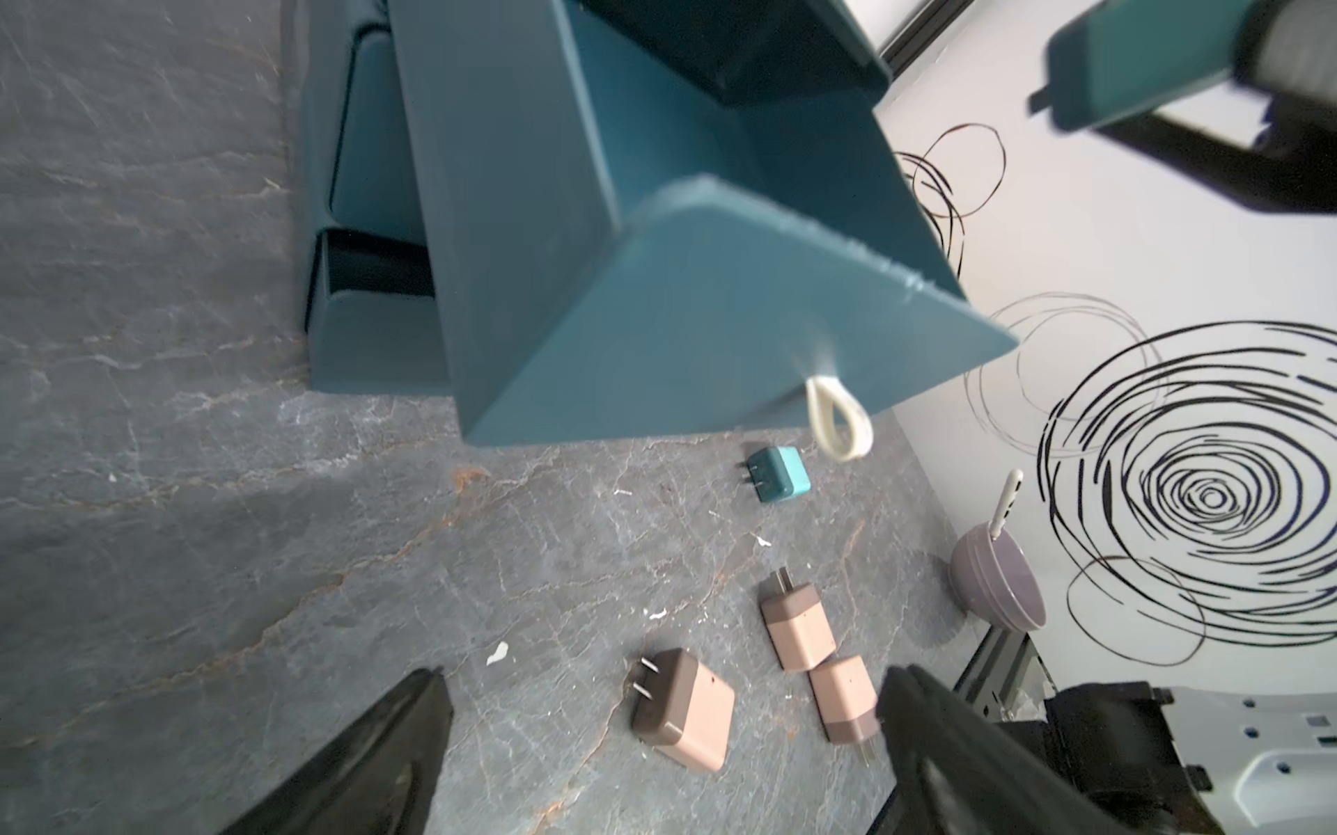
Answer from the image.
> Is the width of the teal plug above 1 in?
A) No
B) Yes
B)
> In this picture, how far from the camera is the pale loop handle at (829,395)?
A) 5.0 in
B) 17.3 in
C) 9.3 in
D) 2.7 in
A)
